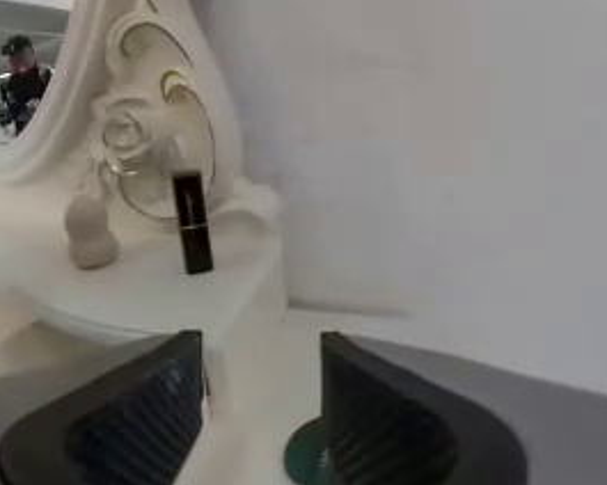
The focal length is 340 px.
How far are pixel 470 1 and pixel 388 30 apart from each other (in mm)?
70

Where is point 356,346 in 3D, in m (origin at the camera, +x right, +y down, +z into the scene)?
(0.016, 0.032, 0.107)

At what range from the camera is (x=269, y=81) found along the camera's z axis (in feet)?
0.929

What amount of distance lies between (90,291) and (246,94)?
212 mm

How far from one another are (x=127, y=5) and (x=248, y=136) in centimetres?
16.2

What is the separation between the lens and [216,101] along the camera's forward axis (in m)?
0.248

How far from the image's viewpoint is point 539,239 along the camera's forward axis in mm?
282

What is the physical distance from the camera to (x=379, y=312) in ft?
1.109

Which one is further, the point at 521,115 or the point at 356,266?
the point at 356,266

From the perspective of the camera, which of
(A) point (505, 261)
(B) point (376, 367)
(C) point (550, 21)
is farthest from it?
(A) point (505, 261)

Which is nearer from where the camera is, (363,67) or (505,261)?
(363,67)

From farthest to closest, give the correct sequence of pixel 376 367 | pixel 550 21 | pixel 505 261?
pixel 505 261 → pixel 550 21 → pixel 376 367

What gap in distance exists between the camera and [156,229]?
307mm

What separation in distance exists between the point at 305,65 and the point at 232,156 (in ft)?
0.339

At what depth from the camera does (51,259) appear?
258 mm

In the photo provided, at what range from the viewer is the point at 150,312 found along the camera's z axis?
0.198 metres

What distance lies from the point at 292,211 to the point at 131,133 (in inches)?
6.34

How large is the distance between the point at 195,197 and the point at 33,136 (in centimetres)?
24.2

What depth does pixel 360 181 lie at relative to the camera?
0.987 ft

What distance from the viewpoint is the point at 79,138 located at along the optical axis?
0.961 feet

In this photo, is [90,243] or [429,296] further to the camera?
[429,296]

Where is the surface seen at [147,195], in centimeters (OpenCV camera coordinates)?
(-14.3, -4.0, 29.5)

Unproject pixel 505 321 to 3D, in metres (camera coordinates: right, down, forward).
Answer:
(0.189, 0.079, 0.313)
